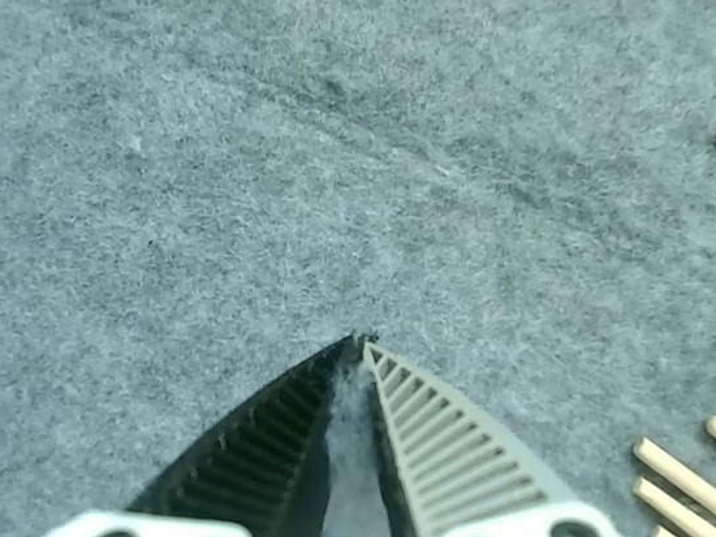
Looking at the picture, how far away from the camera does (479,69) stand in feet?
0.54

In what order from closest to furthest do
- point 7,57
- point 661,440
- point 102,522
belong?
point 102,522, point 661,440, point 7,57

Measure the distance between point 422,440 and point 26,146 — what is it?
0.14m

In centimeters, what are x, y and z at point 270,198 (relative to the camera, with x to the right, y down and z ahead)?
(-2.5, -2.0, 16.6)

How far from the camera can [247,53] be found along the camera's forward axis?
6.71 inches

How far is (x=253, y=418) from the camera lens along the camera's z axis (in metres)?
0.11

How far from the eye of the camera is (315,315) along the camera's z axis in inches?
6.37

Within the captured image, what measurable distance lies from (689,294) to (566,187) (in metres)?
0.04

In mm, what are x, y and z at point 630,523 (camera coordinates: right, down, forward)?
(71, 66, 151)

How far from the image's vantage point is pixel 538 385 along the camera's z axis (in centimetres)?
15.5

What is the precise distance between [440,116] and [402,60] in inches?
0.77

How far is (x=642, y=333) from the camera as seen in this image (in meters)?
0.15

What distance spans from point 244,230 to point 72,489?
0.09 m

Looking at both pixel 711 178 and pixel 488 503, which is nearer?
pixel 488 503

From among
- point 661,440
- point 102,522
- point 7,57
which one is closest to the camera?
point 102,522

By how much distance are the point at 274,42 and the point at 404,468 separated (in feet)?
0.42

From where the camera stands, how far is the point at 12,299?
6.72 inches

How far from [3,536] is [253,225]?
0.11 m

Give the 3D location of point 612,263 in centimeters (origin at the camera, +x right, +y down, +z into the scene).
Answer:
(6.9, -0.1, 15.7)

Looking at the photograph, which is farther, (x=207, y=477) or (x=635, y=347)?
(x=635, y=347)

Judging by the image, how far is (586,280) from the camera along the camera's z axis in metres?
0.16

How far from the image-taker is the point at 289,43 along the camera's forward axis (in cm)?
17.0

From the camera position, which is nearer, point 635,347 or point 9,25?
point 635,347
